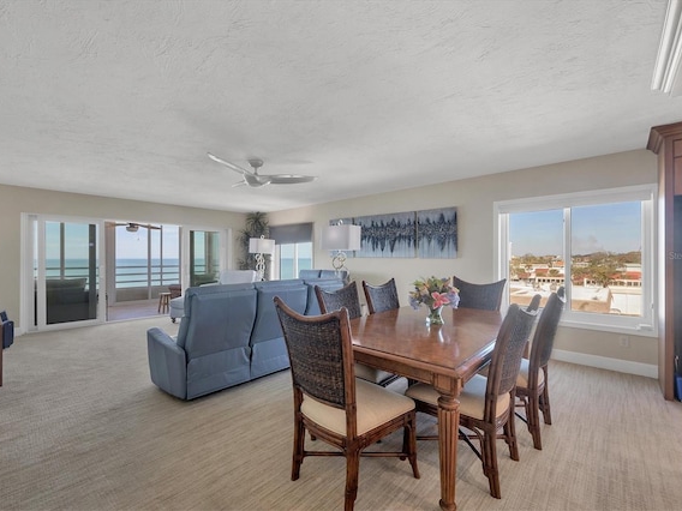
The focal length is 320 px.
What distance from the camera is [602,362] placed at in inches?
146

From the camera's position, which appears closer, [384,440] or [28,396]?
[384,440]

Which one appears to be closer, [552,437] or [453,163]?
[552,437]

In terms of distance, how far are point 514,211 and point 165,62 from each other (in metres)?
4.23

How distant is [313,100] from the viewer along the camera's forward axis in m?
2.31

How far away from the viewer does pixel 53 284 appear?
526cm

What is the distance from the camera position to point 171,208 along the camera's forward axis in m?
6.65

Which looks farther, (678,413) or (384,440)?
(678,413)

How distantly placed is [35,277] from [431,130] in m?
6.46

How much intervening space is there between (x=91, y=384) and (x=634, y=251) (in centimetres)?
585

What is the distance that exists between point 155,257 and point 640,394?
32.8 ft

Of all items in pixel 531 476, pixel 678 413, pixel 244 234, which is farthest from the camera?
pixel 244 234

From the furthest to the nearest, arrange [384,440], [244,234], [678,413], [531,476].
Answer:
1. [244,234]
2. [678,413]
3. [384,440]
4. [531,476]

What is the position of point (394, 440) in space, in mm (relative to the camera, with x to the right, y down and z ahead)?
(363, 1279, 2212)

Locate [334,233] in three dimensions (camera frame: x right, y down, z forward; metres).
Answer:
(-0.09, -0.29, 4.08)

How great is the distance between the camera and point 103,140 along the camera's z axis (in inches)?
118

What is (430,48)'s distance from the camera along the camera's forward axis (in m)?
1.76

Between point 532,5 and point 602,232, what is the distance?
3.27 m

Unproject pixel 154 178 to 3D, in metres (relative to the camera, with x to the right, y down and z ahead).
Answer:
(-2.65, -1.10, 4.38)

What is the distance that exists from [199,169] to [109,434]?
9.80 feet

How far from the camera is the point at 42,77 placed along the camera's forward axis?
192 cm

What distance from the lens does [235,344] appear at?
2946mm

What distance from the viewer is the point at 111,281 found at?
805 cm
